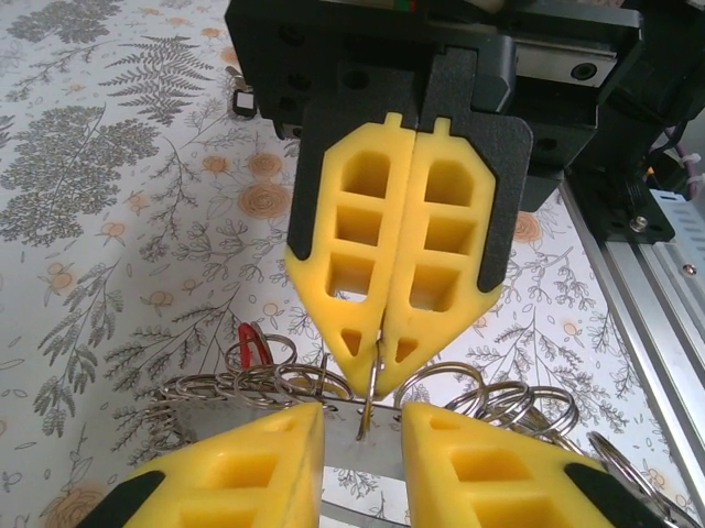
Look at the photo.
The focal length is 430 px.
(1) For this image, determine the depth of the spot at pixel (687, 435). I need it in cm.
Solution: Roughly 25.7 centimetres.
(2) does the spot at pixel (477, 244) sit closer to the lens than the spot at pixel (104, 468) does
Yes or no?
Solution: Yes.
(3) Depth reading at the spot at pixel (392, 317)? I need it in cm.
Solution: Roughly 9.7 centimetres.
(4) Compute the depth difference, the spot at pixel (207, 88) minus the spot at pixel (682, 318). I need it in cm.
Solution: Roughly 9.5 centimetres.
(5) what depth is the spot at pixel (245, 463) at
I need it in cm.
Solution: Roughly 7.3 centimetres.
(6) Estimate the real-world distance between the spot at pixel (392, 317) and the spot at pixel (207, 88). I need it in cm.
Solution: Roughly 38.9 centimetres.
(7) How far would I have to move to get from the spot at pixel (245, 463) to the spot at pixel (104, 468) in a straight line? I need it in cm.
Solution: Roughly 18.1 centimetres.
